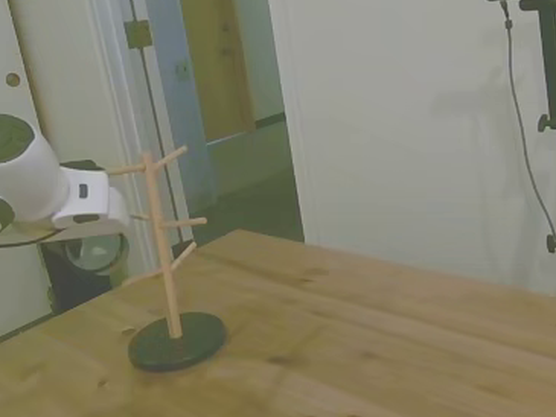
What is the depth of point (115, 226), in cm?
83.9
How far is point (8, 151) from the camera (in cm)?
63.5
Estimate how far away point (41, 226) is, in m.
0.745
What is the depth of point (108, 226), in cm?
83.6
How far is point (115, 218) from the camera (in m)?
0.807
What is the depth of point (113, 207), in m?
0.810
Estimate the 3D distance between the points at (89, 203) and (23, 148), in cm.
14.7
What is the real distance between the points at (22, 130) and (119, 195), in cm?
20.1
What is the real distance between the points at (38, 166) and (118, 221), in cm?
17.3
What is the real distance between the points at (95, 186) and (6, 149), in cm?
16.4
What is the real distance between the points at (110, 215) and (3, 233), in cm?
14.4
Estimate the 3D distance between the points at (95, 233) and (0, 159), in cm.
24.2
